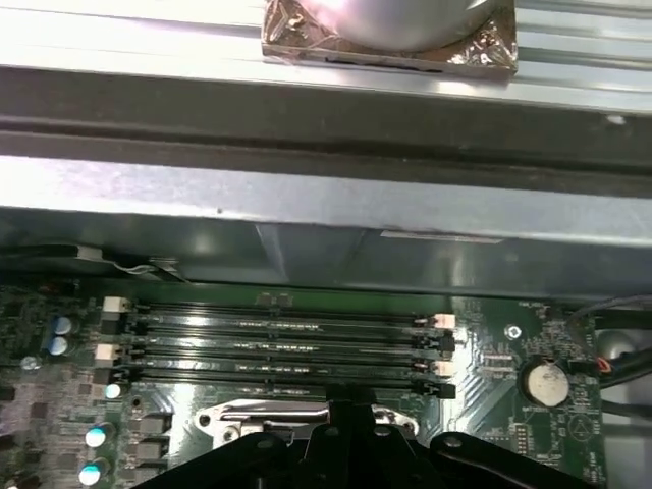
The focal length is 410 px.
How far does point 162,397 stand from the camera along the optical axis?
0.614 ft

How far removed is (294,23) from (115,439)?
24.5 cm

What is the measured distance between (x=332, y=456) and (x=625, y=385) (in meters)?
0.200

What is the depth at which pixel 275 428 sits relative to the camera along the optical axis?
18.2 centimetres

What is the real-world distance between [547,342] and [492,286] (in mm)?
58

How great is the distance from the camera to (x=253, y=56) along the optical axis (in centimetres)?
25.0

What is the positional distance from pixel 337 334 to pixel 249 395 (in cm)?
5.0

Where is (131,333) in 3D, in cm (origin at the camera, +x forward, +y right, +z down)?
(18.3, -8.8, 3.8)

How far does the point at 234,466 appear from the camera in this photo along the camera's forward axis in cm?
9.5

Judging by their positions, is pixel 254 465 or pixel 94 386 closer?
pixel 254 465

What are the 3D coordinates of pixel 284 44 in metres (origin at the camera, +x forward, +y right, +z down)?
(0.243, -0.024, -0.125)

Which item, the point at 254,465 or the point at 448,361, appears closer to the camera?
the point at 254,465

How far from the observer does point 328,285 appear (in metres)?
0.190

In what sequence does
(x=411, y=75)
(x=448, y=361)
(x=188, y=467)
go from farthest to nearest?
(x=411, y=75) → (x=448, y=361) → (x=188, y=467)

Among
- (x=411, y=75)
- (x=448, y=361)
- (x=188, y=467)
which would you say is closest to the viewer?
(x=188, y=467)

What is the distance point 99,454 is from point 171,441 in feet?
0.106

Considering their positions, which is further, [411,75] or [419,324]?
[411,75]

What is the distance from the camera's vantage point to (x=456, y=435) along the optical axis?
111 millimetres

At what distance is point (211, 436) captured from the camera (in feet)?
0.596

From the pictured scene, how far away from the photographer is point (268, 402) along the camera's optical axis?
0.616ft

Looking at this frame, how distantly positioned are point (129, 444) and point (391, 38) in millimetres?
255

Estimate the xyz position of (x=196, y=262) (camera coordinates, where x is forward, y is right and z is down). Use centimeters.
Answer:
(16.8, -5.3, 0.5)

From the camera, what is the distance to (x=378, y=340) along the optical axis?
0.195 metres
